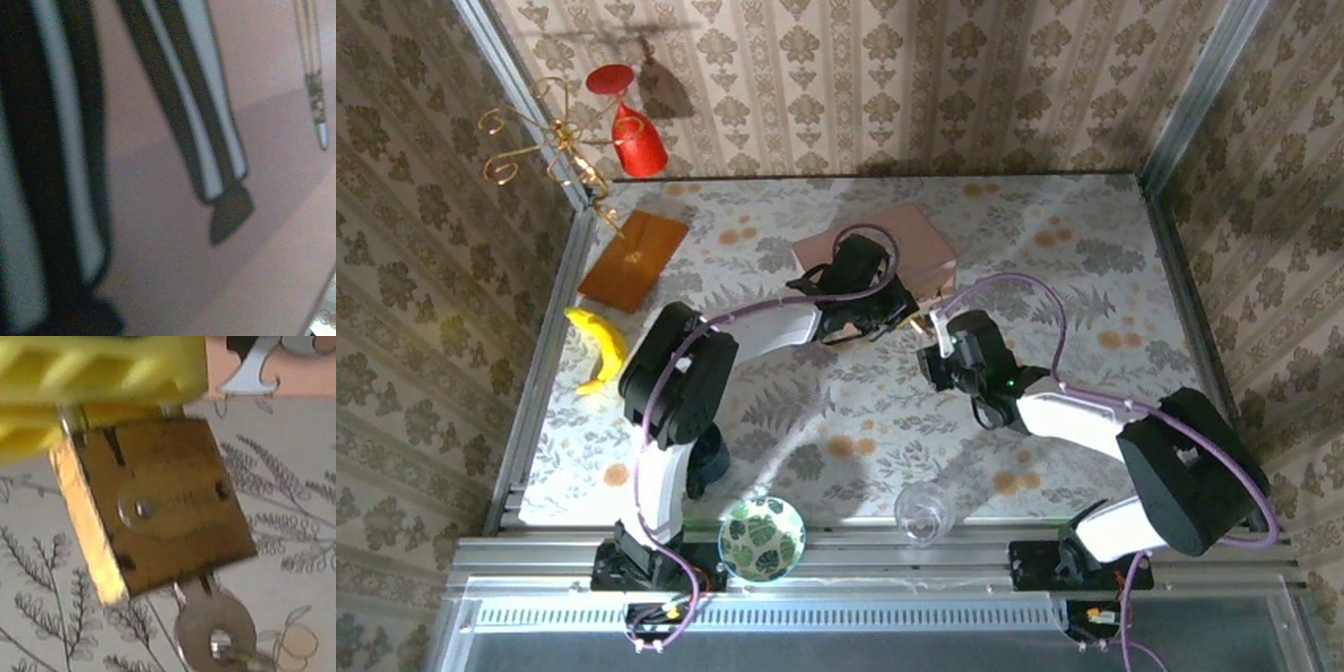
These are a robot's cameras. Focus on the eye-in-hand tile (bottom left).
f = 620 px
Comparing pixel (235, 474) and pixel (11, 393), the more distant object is pixel (235, 474).
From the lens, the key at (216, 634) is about 9.6 cm away.
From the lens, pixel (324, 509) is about 18.2 cm away.
